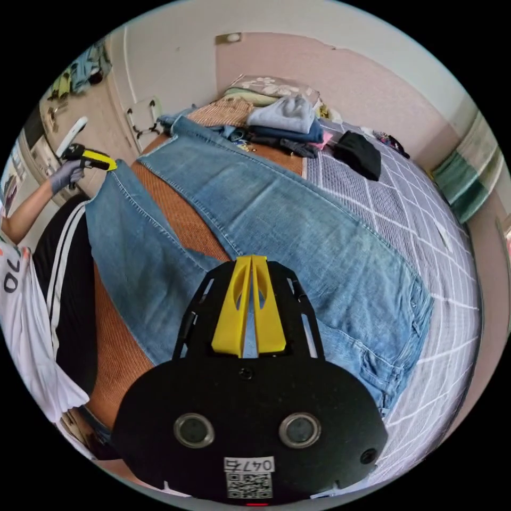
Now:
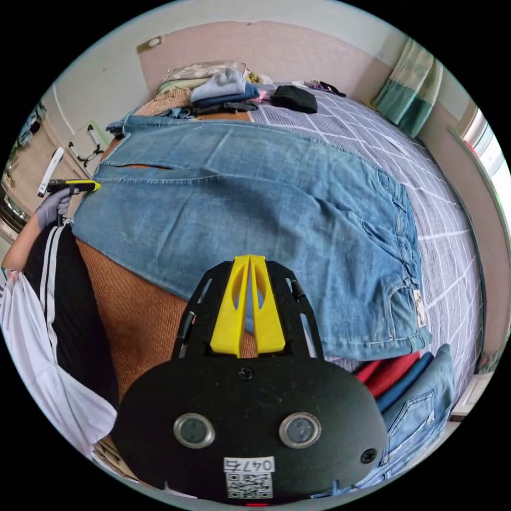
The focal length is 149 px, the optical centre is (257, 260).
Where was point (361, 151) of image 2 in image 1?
[408, 247]
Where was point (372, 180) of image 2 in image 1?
[403, 295]
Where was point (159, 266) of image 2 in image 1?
[154, 321]
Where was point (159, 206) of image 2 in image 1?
[170, 255]
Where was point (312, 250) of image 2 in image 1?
hidden
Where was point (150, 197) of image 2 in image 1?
[166, 237]
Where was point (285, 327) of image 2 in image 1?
on the gripper
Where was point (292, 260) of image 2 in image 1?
hidden
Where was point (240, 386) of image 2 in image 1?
on the gripper
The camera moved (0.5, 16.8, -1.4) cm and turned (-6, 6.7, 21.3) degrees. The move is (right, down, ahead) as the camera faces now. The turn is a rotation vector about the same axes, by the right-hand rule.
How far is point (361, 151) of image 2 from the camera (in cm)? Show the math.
Same point in image 1: (408, 247)
Lens distortion: too large to triangulate
Depth by eye ≈ 39.9 cm
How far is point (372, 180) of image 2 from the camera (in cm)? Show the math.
Same point in image 1: (403, 295)
Lens distortion: too large to triangulate
Depth by eye ≈ 34.1 cm
